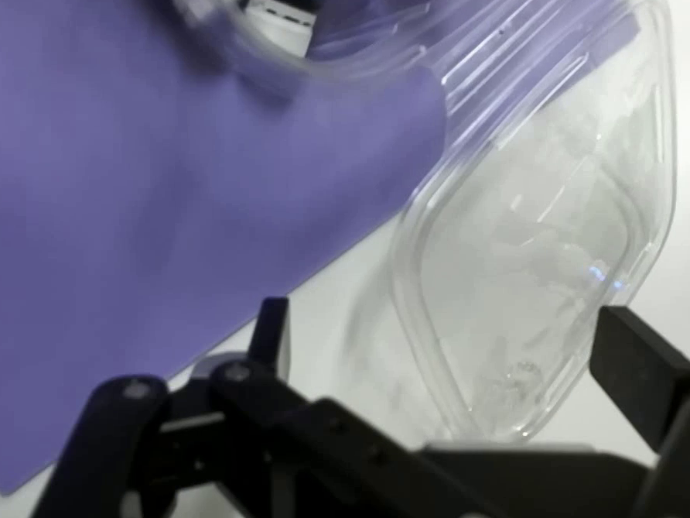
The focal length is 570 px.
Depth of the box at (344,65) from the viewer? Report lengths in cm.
20.8 cm
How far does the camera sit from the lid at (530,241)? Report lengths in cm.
25.7 cm
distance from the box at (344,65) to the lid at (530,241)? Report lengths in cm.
11.6 cm
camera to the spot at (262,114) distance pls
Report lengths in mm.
192 mm
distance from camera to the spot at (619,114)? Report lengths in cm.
28.6 cm
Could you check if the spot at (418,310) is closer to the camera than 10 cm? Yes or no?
no
